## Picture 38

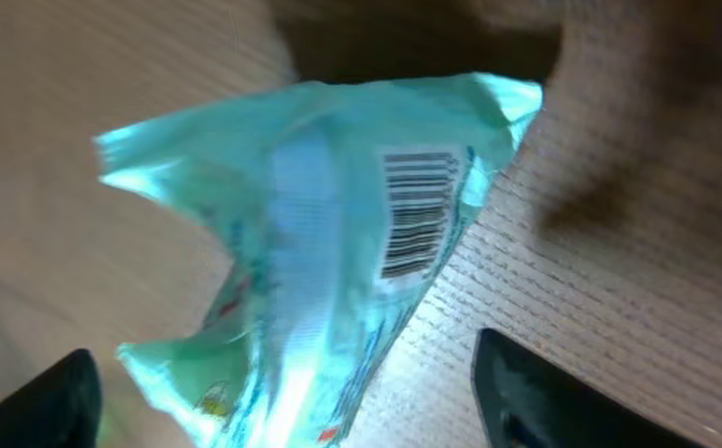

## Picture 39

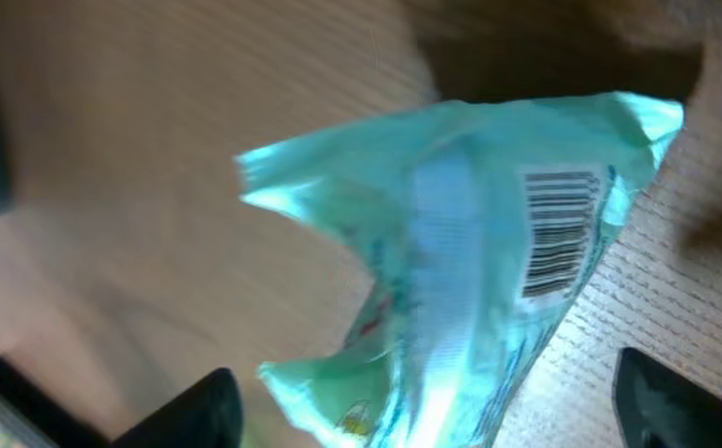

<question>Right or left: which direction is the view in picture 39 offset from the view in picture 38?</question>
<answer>left</answer>
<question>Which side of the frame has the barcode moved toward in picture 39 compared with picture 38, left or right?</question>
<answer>right</answer>
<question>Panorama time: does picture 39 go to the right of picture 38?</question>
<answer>no</answer>
